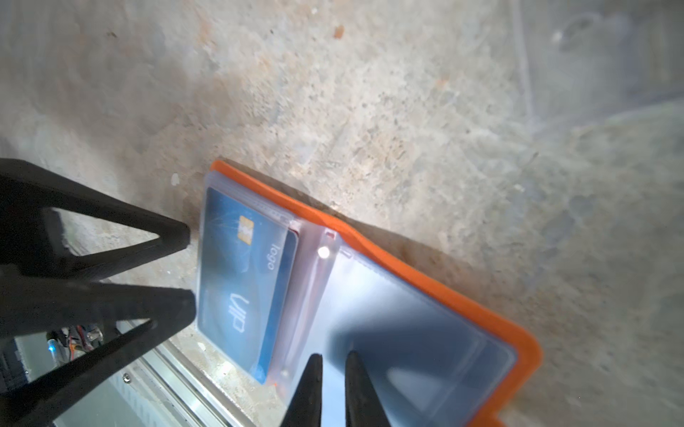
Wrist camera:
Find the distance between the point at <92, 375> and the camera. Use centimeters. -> 8.5 centimetres
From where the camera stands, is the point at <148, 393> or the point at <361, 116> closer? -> the point at <361, 116>
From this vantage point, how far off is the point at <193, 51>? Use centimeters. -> 11.3 centimetres
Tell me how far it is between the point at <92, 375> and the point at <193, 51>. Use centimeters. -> 13.2 centimetres
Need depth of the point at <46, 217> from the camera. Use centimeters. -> 11.6 centimetres
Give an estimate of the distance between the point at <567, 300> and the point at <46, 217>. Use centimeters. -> 21.5 centimetres
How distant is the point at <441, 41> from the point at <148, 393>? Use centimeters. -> 32.3 centimetres
